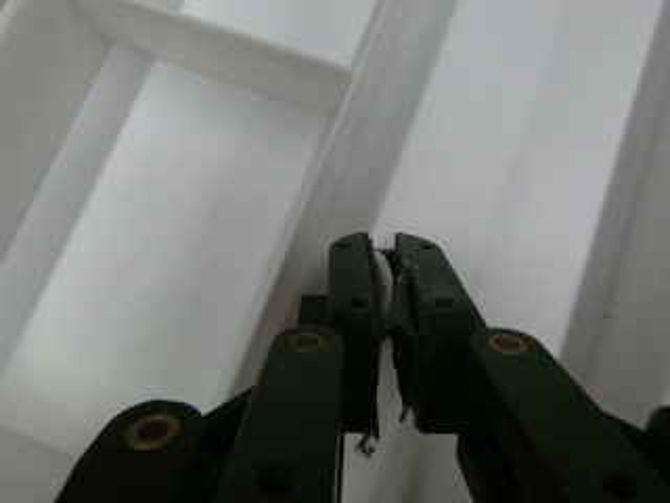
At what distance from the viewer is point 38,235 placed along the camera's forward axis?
0.164 m

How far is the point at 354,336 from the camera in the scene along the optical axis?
0.267 ft

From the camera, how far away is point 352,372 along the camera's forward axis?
0.270 feet

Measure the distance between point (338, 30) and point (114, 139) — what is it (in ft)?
0.306

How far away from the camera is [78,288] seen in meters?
0.162

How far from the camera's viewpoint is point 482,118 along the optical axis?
0.530 ft

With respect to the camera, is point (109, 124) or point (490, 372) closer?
point (490, 372)

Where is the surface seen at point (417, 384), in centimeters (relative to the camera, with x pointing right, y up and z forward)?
(1.5, -2.4, 8.3)

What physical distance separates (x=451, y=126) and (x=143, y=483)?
0.145 meters

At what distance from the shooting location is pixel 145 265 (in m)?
0.162

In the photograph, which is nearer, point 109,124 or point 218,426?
point 218,426

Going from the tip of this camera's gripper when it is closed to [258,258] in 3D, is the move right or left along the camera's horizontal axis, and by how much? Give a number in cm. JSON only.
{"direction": "left", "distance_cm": 3.9}

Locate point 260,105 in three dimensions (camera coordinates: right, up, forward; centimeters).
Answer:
(-2.7, 5.4, 16.9)

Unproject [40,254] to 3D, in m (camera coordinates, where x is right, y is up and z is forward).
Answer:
(-0.105, -0.001, 0.164)

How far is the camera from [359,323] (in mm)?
81

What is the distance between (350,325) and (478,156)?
0.338ft

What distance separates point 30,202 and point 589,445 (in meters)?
0.183

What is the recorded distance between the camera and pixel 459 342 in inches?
3.13

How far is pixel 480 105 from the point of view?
6.38 inches

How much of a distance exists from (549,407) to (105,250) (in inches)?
6.03

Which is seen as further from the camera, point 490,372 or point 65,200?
point 65,200

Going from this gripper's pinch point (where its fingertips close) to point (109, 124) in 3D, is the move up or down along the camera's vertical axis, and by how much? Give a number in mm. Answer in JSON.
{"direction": "up", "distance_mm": 55}

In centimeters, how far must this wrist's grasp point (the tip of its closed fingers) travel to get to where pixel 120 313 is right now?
10.0

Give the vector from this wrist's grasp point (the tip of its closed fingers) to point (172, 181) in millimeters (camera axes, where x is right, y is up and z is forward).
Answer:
(-71, 33, 53)

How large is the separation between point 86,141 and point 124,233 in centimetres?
3.9
